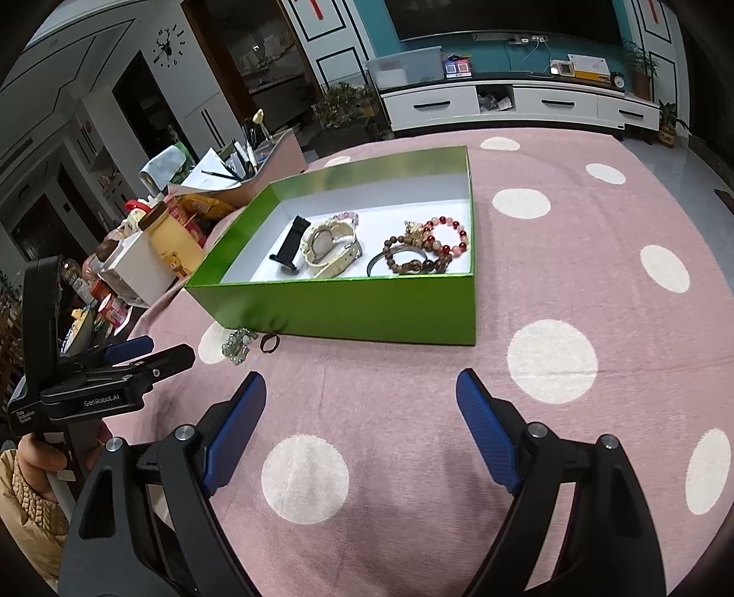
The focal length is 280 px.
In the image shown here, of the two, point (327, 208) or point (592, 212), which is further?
point (327, 208)

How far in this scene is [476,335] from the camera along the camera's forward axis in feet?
0.669

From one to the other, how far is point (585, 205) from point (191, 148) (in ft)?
11.470

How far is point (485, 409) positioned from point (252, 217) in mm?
356

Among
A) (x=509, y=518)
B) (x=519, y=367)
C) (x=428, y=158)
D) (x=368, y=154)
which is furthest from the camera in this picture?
(x=368, y=154)

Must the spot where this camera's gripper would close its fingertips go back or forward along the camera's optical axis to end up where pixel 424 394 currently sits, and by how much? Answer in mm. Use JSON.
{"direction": "forward", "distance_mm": 59}

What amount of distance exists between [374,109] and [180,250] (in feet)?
5.992

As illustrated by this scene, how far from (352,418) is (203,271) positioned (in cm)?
22.5

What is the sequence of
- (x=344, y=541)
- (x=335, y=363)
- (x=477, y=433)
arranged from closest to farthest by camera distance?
(x=477, y=433) → (x=344, y=541) → (x=335, y=363)

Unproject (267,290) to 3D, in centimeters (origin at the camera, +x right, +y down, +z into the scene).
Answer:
(-7.5, -0.6, 21.2)

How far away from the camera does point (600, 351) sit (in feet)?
0.502

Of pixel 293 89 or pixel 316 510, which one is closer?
pixel 316 510

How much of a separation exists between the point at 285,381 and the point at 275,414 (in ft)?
0.102

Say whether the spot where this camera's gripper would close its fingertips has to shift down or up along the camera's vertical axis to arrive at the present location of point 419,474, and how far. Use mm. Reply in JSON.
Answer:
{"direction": "down", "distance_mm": 75}

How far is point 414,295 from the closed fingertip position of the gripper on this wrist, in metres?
0.064

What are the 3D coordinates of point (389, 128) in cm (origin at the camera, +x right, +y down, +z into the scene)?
(19.2, -122.1, 177.1)

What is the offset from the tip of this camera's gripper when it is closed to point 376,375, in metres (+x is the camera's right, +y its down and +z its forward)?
(0.009, 0.023, 0.081)

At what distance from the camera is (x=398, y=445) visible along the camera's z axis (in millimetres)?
169

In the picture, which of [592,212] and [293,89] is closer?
[592,212]

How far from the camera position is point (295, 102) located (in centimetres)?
299.4

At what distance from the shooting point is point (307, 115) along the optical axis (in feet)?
10.675

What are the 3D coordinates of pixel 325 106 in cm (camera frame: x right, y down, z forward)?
(-27.0, -137.5, 168.1)

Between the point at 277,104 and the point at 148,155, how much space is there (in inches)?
74.14

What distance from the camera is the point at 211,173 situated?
1.432ft

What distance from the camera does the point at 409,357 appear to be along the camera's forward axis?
0.211m

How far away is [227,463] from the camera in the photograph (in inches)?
2.85

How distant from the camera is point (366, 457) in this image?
0.170 meters
